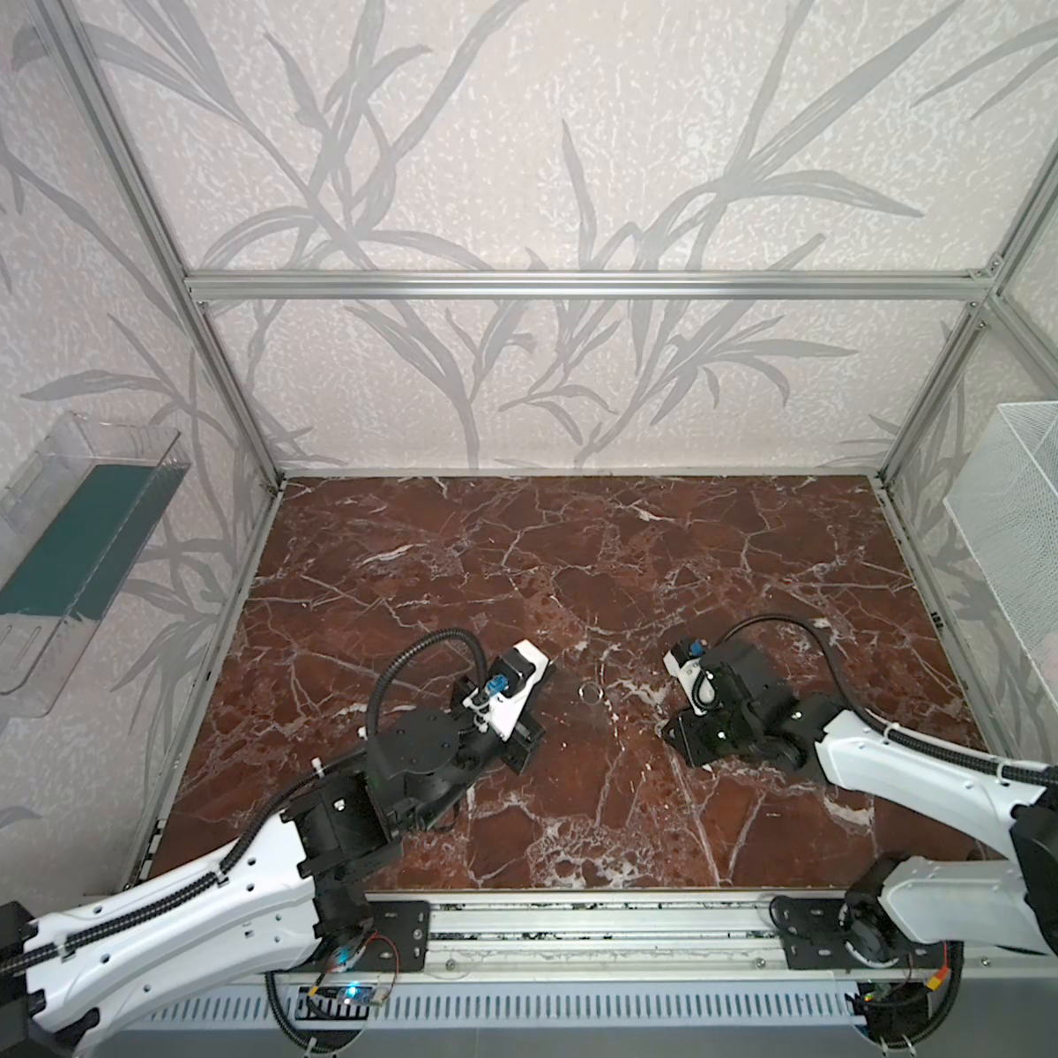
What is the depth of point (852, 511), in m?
1.194
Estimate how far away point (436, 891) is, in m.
0.794
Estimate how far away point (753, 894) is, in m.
0.798
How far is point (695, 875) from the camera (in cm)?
80.4
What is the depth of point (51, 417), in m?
0.741
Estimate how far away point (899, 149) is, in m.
0.852
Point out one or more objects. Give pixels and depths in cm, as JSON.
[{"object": "green felt pad", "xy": [93, 543], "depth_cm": 65.5}, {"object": "aluminium base rail", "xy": [477, 939], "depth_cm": 76.7}]
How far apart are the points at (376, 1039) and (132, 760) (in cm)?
48.0
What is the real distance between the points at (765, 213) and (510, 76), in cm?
38.6
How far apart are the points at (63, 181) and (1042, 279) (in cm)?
125.9
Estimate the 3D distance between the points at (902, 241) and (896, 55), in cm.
24.8
